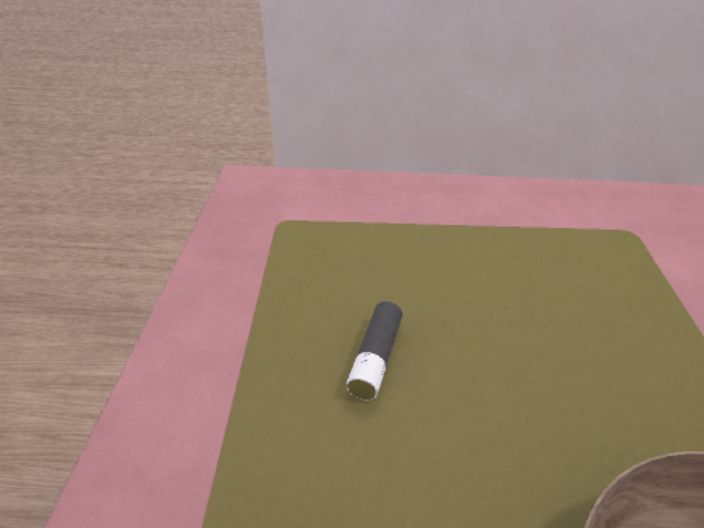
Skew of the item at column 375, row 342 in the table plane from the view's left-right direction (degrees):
73
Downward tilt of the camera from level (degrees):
39
